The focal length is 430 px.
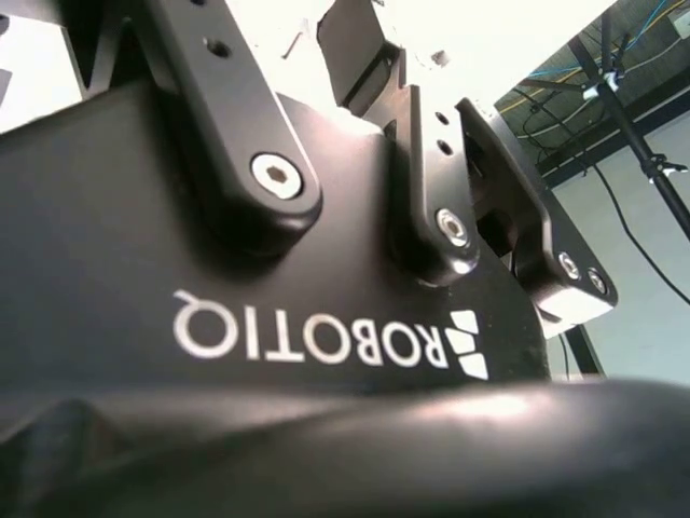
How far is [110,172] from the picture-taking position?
0.07m

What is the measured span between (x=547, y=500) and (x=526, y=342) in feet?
0.16

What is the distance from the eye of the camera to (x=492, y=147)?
0.478ft

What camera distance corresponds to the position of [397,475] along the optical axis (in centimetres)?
6.2

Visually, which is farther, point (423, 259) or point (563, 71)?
point (563, 71)

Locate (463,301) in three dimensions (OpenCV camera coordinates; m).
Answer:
(0.029, 0.011, 0.103)

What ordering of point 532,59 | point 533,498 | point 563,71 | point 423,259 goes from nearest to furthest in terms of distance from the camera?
point 533,498, point 423,259, point 532,59, point 563,71

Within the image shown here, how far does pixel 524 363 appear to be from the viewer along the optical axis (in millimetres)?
103

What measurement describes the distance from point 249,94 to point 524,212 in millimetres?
94

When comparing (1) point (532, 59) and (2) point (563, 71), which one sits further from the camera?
(2) point (563, 71)

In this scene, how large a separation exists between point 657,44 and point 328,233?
150.6 centimetres

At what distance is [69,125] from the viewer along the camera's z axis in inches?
2.88

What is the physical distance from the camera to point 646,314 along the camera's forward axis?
1298mm

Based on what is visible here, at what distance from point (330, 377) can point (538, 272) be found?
0.08 metres

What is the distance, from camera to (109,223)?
6.9cm

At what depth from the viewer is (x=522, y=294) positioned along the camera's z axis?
0.383 feet

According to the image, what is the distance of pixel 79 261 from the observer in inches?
2.51

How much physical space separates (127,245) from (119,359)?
19mm

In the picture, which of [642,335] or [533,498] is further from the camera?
[642,335]

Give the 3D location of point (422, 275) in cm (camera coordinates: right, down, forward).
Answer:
(1.8, 0.4, 9.7)

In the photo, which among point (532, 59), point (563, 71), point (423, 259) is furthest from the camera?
point (563, 71)

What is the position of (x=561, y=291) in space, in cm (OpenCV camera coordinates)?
(6.3, 1.0, 12.3)
